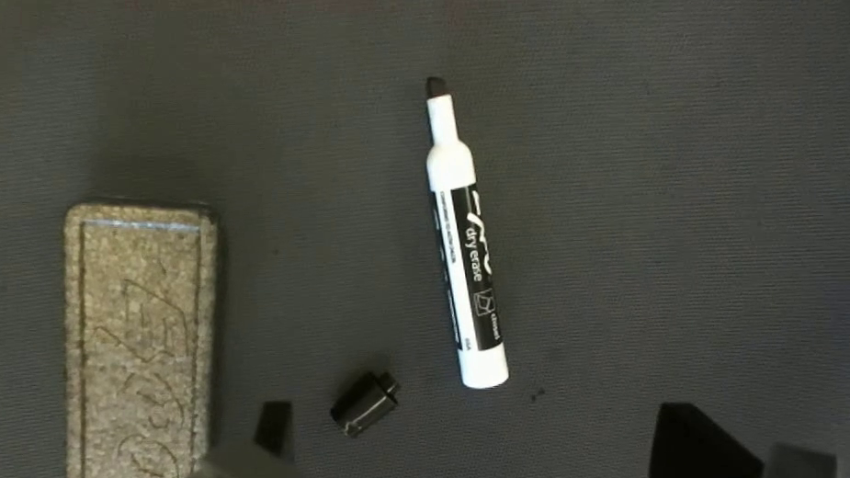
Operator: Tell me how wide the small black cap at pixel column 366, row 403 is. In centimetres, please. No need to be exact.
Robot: 2 cm
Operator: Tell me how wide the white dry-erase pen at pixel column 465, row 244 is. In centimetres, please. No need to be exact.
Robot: 2 cm
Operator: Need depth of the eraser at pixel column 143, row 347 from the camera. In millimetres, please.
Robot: 241 mm
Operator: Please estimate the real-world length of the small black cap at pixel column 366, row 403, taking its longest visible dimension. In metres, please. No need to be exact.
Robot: 0.03 m
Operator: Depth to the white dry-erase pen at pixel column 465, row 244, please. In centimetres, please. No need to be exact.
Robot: 26 cm
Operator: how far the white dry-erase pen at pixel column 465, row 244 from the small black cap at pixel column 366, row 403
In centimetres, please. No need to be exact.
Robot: 7 cm
